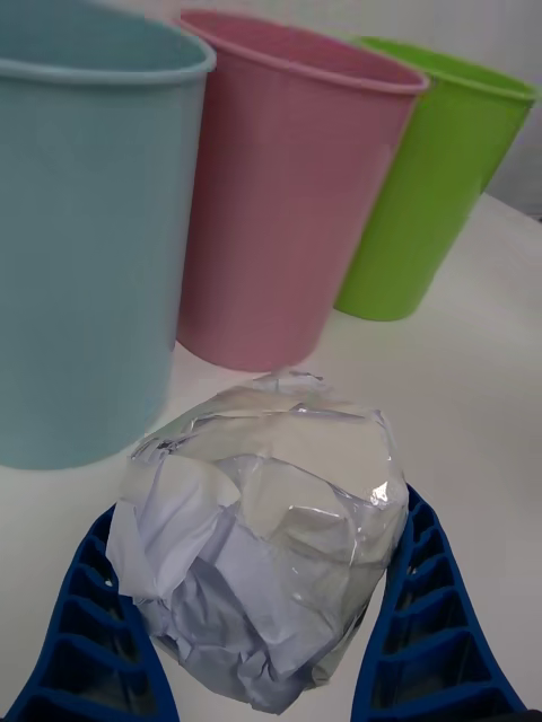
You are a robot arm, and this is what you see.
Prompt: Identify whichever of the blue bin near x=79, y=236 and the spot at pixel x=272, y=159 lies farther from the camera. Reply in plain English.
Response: The spot at pixel x=272, y=159 is deeper.

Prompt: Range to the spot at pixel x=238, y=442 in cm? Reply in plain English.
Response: Around 10 centimetres.

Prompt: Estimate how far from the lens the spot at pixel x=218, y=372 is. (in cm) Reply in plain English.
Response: The depth is 36 centimetres.

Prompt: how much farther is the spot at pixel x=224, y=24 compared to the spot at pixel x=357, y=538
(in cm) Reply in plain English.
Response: 21 centimetres farther.

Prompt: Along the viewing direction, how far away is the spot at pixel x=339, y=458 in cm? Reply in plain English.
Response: Maybe 10 centimetres.

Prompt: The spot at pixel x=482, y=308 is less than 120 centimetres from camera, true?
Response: Yes.

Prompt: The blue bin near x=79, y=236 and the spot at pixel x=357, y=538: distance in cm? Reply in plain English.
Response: Straight line: 15 centimetres.

